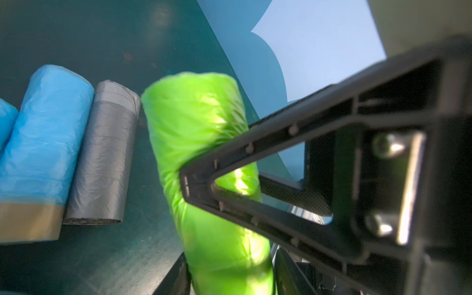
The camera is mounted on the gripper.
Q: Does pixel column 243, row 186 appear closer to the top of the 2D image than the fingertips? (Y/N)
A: Y.
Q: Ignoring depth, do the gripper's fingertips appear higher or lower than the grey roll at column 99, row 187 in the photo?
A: Lower.
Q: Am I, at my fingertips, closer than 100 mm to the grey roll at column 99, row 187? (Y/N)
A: N.
